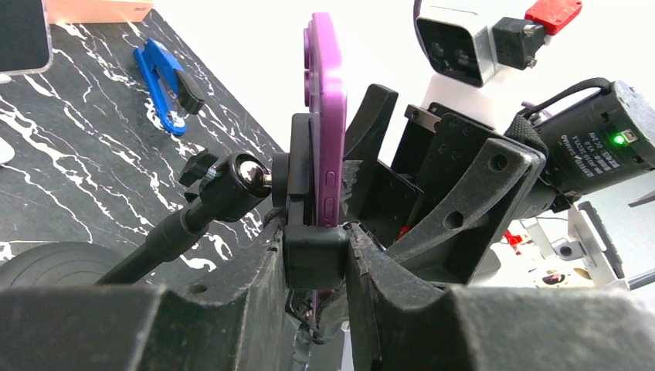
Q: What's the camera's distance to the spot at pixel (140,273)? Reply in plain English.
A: The distance between the camera and the spot at pixel (140,273) comes out to 9.2 in.
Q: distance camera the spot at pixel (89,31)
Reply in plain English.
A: The range from the camera to the spot at pixel (89,31) is 16.9 in.
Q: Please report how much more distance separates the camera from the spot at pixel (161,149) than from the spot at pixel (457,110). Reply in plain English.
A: Subtracting the depth of the spot at pixel (457,110) from that of the spot at pixel (161,149) gives 8.5 in.
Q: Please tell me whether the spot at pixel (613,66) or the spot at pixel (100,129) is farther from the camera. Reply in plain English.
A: Of the spot at pixel (613,66) and the spot at pixel (100,129), the one with the larger depth is the spot at pixel (613,66).
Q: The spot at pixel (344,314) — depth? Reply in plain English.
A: Relative to the camera, the spot at pixel (344,314) sits at a depth of 6.5 in.
